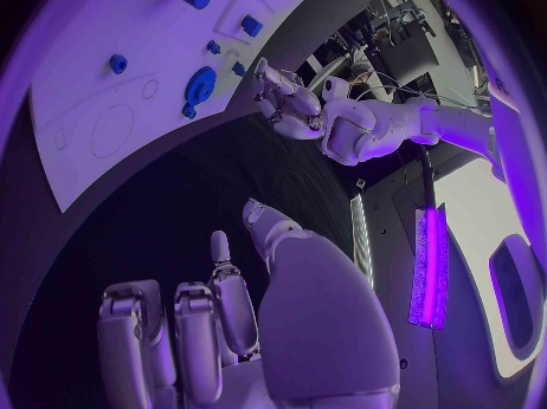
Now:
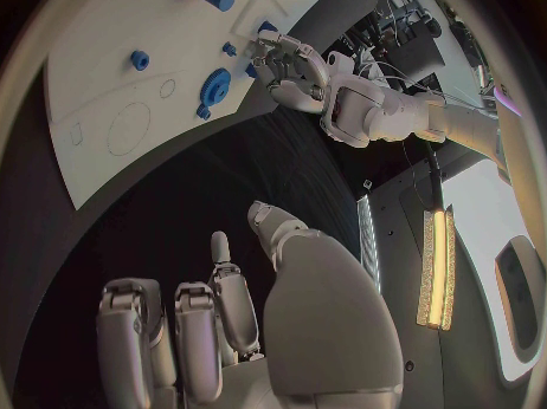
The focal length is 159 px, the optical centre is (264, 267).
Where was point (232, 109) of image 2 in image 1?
[220, 108]
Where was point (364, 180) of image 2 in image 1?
[357, 179]
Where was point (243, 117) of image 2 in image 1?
[231, 116]
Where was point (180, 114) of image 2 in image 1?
[164, 113]
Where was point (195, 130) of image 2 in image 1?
[181, 130]
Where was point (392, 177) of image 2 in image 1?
[385, 176]
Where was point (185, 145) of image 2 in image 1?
[171, 145]
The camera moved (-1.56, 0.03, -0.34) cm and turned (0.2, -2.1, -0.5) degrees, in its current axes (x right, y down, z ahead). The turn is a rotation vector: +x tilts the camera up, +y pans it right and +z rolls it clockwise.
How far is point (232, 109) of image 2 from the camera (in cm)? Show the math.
In image 1: (220, 108)
Lens distortion: too large to triangulate
Depth ~ 31.6 cm
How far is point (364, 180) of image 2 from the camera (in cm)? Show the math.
In image 1: (357, 179)
Lens distortion: too large to triangulate
Depth ~ 236.8 cm
